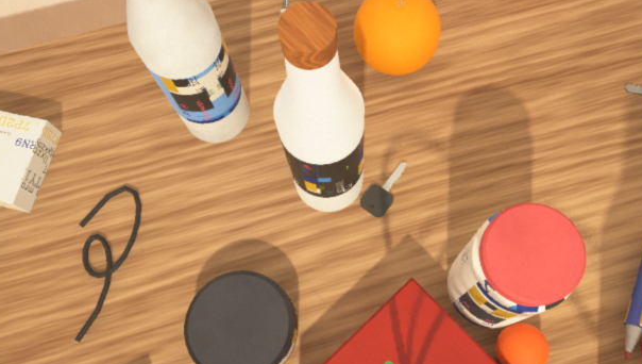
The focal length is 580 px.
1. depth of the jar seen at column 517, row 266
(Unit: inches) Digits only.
13.6
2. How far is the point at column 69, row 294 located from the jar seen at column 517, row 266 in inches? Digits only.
14.3
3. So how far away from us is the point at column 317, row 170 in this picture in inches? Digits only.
16.1
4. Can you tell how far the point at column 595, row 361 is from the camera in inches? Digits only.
17.7
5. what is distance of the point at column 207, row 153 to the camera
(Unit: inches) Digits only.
20.9
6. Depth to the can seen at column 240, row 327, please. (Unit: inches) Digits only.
17.4
